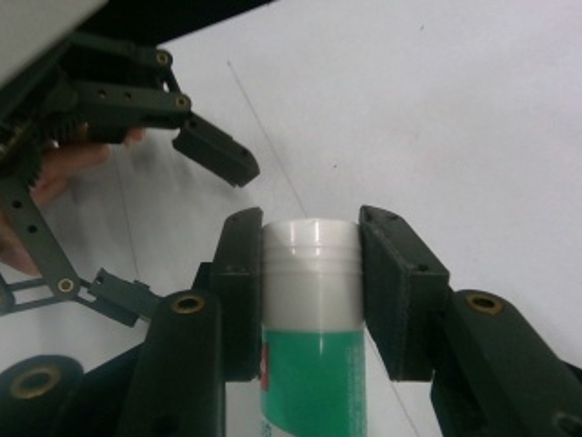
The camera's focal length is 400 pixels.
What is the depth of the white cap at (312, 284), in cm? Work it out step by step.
True size ~ 2.1 cm
Endpoints: (312, 219), (312, 330)
Size in pixels = 330 - 219 = 111 px
Depth = focal length * true size / size in pixels = 400 * 2.1 / 111 = 7.6 cm
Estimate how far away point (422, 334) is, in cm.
7.0
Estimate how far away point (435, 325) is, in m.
0.070
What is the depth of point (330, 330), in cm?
7.3
